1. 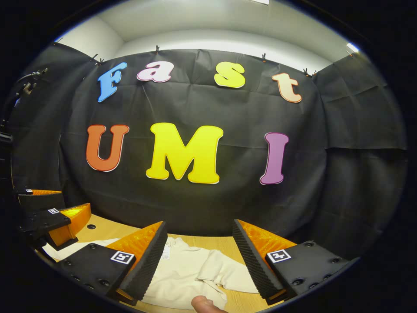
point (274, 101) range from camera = 713 mm
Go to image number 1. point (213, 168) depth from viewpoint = 665 mm
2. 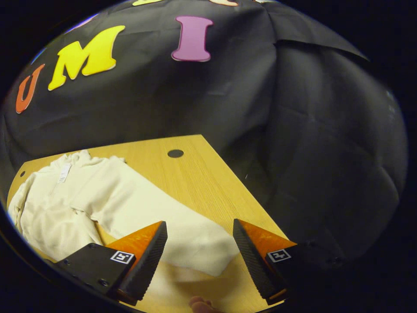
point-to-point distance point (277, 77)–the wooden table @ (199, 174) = 623 mm
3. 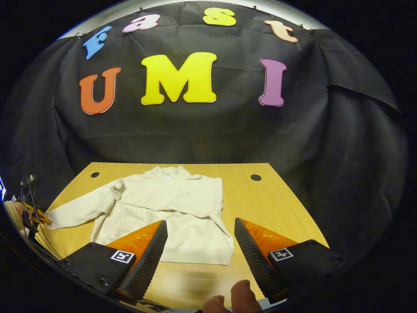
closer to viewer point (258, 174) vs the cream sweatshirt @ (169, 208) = the cream sweatshirt @ (169, 208)
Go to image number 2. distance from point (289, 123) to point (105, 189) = 715 mm
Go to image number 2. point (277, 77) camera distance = 506 mm
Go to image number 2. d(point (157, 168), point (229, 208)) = 242 mm
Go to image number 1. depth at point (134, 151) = 641 mm
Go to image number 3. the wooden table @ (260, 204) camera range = 488 mm
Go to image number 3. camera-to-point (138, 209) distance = 417 mm
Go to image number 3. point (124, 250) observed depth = 67 mm
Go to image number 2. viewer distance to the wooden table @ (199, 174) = 378 mm
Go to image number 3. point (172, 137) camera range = 691 mm
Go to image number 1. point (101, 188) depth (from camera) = 613 mm
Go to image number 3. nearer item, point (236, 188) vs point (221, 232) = point (221, 232)
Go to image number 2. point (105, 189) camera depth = 267 mm
